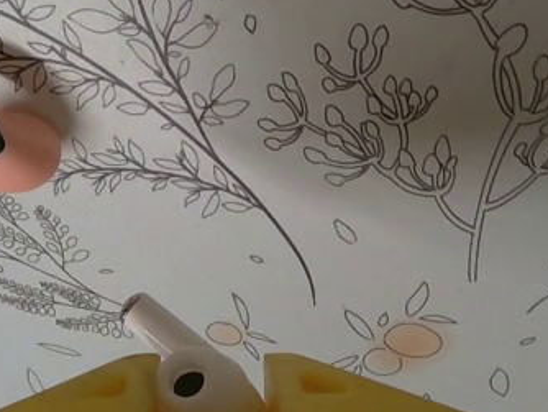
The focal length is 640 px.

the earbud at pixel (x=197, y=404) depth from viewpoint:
3.2 inches
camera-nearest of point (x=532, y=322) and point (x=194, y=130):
Point (x=194, y=130)
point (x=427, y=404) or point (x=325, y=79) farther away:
Point (x=325, y=79)
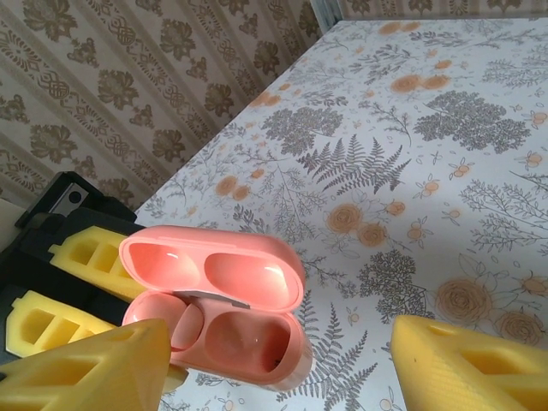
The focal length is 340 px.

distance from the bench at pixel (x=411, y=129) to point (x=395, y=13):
14.1 inches
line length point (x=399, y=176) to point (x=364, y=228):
3.1 inches
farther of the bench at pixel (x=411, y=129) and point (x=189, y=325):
The bench at pixel (x=411, y=129)
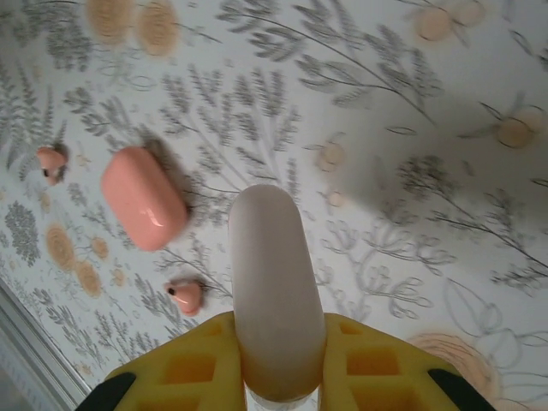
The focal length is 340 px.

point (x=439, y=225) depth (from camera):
5.2 inches
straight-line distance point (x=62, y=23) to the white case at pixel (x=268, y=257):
9.2 inches
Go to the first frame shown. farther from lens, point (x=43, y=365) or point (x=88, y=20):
Point (x=43, y=365)
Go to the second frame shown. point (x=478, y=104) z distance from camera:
15.6 inches
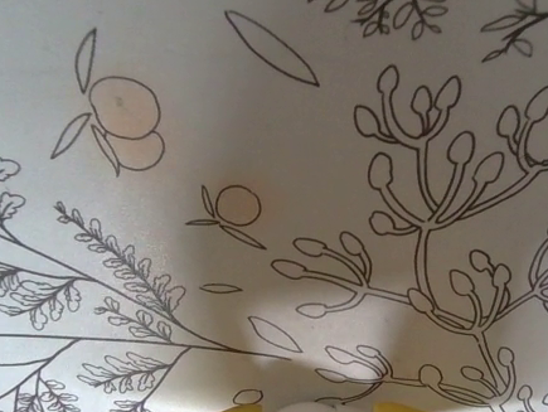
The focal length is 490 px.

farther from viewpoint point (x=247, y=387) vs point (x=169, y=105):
Point (x=247, y=387)
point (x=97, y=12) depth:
2.5 inches
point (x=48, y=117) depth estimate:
2.8 inches
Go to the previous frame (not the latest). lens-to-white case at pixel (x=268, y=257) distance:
3.3 inches
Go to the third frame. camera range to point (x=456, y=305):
5.4 inches
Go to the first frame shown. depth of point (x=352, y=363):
6.2 inches
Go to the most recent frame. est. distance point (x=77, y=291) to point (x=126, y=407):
1.1 inches
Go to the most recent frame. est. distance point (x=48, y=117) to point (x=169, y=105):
0.7 inches
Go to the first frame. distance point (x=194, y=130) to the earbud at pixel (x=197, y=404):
2.1 inches
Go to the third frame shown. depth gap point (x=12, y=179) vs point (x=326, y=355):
8.8 inches
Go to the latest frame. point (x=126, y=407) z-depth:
3.9 inches
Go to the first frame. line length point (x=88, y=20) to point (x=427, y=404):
3.1 inches
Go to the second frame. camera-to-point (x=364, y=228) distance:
14.3 inches
